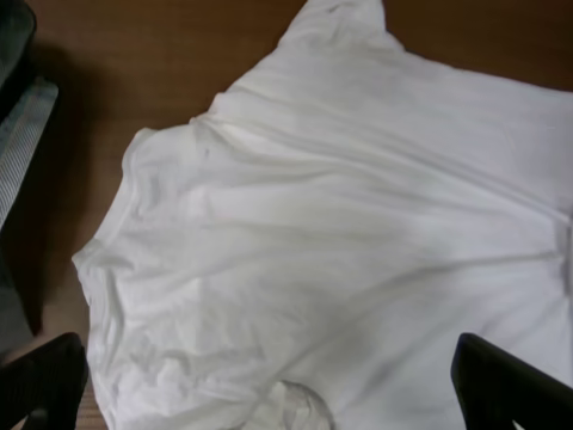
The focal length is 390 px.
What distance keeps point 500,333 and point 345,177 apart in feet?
0.841

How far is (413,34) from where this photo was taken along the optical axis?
0.471m

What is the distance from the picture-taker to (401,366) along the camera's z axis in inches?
16.53

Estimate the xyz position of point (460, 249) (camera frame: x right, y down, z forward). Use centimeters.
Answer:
(20.0, 3.9, 45.2)

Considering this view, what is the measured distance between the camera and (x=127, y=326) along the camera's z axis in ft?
1.181

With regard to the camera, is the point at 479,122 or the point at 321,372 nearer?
the point at 321,372

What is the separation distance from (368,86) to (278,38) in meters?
0.115

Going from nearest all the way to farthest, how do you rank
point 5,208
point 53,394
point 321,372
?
point 53,394, point 5,208, point 321,372

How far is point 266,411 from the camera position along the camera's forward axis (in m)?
0.382

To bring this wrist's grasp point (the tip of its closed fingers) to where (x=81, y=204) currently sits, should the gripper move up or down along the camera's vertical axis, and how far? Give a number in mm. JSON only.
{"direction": "up", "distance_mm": 44}

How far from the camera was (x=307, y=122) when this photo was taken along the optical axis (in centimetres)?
42.6

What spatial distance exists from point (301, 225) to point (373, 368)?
0.556 ft

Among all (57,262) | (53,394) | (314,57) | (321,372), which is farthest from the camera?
(314,57)

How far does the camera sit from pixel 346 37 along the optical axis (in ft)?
1.474

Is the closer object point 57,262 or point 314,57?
point 57,262

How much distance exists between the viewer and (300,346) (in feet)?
1.300

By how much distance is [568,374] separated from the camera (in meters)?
0.468

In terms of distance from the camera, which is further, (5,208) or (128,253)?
(128,253)

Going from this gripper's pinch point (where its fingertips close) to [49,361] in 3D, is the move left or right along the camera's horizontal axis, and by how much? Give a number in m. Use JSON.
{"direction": "left", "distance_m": 0.045}

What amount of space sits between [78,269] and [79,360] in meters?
0.302

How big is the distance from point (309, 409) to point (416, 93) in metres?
0.370

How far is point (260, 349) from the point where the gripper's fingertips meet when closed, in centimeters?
30.9

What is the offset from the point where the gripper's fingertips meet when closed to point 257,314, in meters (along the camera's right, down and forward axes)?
(-0.025, 0.067, 0.295)

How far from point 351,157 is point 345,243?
96 mm

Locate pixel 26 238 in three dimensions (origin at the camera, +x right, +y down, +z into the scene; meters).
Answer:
(-0.241, 0.022, 0.348)

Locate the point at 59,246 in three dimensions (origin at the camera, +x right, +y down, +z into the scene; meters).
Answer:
(-0.213, 0.030, 0.354)

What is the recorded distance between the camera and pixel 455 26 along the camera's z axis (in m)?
0.486
